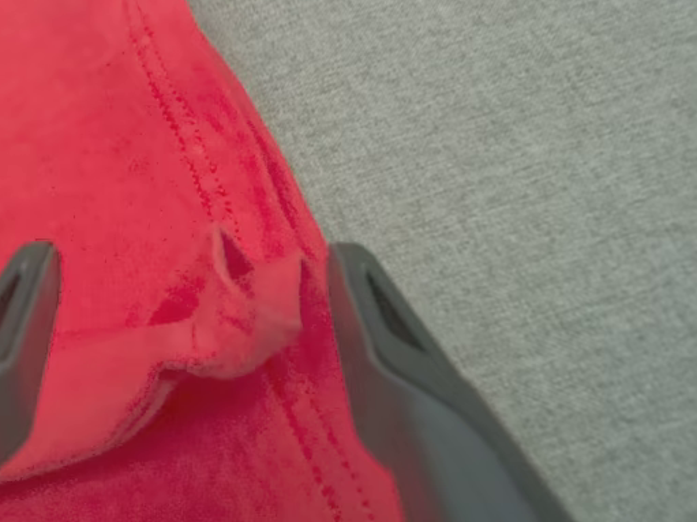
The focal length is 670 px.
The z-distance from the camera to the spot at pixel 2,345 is 8 cm.
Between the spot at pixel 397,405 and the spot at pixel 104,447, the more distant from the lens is the spot at pixel 104,447.
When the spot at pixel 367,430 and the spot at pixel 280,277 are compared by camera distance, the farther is the spot at pixel 280,277.
